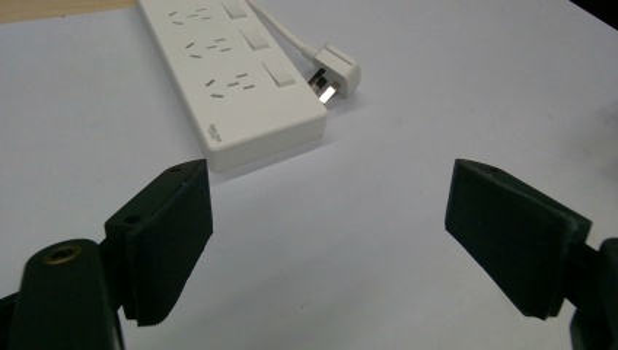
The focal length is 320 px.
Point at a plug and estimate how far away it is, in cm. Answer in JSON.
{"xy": [335, 79], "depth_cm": 24.8}
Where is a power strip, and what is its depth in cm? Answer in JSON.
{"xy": [255, 111], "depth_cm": 21.3}
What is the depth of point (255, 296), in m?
0.172
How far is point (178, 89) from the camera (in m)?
0.222
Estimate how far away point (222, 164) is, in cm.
20.4
